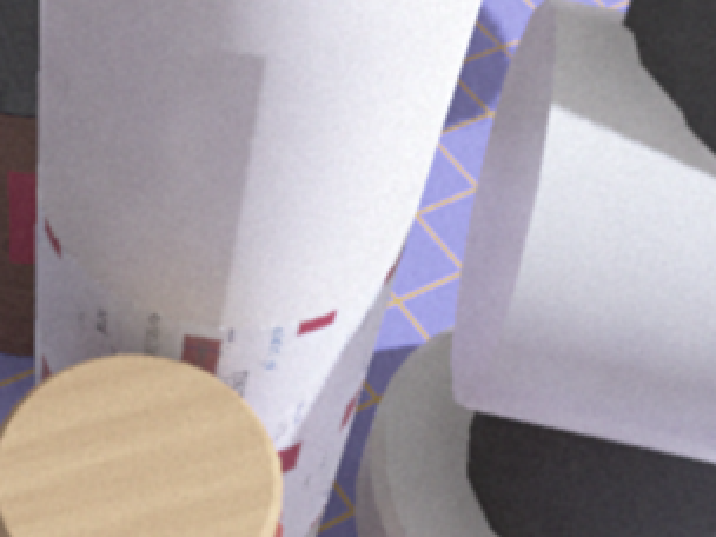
The surface at (x=491, y=302) lies at roughly 33 cm from the camera.
From the lens, the surface at (x=707, y=399) is about 32 cm away.
The surface at (x=679, y=479) appears at a camera distance of 36 cm.
When the surface at (x=479, y=194) and the surface at (x=222, y=29) are compared by distance to the camera, the closer is the surface at (x=222, y=29).
